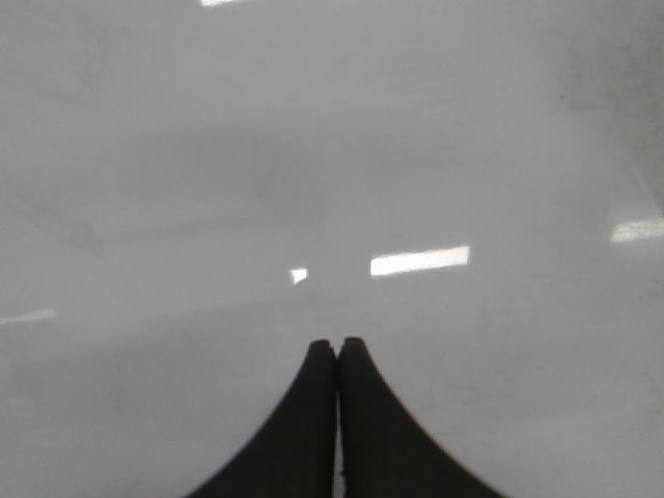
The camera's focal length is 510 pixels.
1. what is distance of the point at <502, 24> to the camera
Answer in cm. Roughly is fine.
17
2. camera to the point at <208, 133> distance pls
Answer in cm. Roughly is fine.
18
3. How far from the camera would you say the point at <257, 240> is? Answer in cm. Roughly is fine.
18
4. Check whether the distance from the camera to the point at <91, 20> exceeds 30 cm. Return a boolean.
false
